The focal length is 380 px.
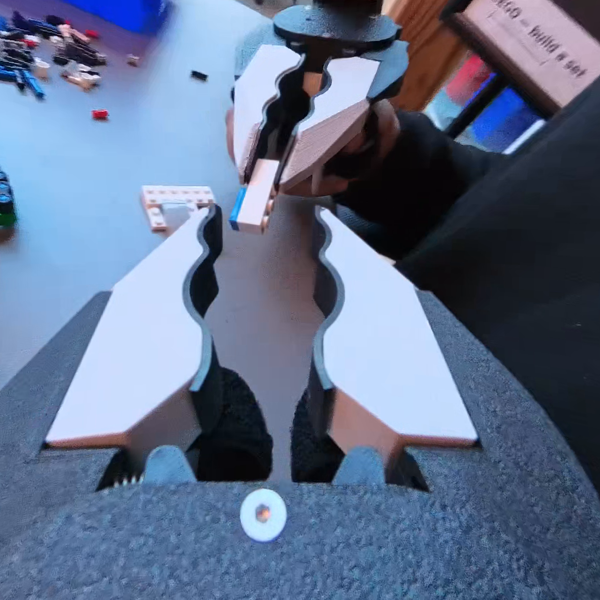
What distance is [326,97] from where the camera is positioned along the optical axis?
16.4cm

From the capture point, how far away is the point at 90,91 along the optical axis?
0.851ft

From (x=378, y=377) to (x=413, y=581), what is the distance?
3.2 cm

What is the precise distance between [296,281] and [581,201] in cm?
16.2

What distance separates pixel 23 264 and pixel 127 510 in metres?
0.176

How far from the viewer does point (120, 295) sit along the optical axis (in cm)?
9.0

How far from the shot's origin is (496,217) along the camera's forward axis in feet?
0.803

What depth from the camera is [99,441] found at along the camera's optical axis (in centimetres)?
6.3

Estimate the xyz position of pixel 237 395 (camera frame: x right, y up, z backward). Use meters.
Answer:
(-0.032, -0.046, -0.192)

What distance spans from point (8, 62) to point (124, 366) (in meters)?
0.289

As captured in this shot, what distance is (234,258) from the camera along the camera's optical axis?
24.5 cm

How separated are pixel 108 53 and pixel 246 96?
8.98 inches

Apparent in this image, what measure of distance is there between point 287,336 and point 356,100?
13.6cm

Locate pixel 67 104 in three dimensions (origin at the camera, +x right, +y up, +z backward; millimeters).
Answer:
(-167, 140, -241)

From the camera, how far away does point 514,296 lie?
218 mm

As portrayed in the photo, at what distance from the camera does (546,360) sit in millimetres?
192

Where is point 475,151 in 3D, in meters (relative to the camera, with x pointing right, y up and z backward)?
(0.162, 0.141, -0.352)

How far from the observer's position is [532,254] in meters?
0.214
